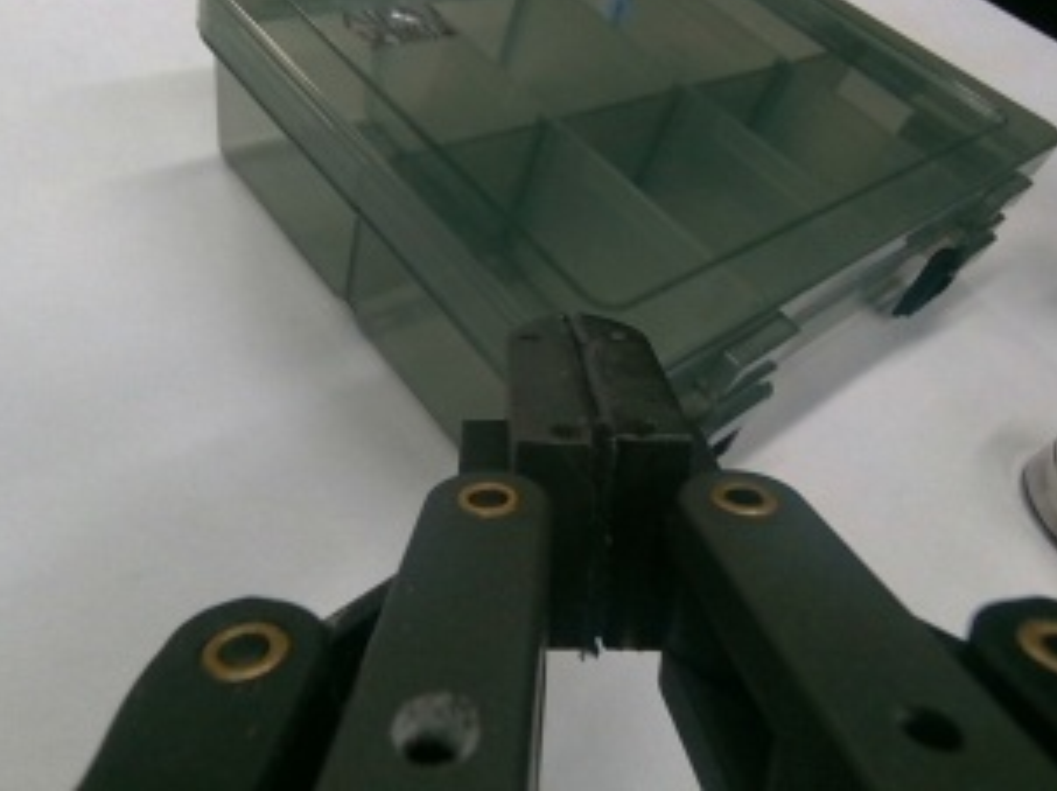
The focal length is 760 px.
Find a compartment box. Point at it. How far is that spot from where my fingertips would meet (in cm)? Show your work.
Where the fingertips would meet: at (557, 384), depth ≈ 11.2 cm
Compartment box: at (631, 138), depth ≈ 19.3 cm
Forward = object depth − fingertip depth = 19.3 − 11.2 = 8.1 cm
Right of the fingertips ≈ 2.6 cm
Down from the fingertips ≈ -6.1 cm
Distance = √(forward² + right² + down²) = √(8.1² + 2.6² + (-6.1)²) = 10.5 cm
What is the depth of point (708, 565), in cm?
6.5
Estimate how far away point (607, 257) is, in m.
0.16
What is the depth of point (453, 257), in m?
0.13
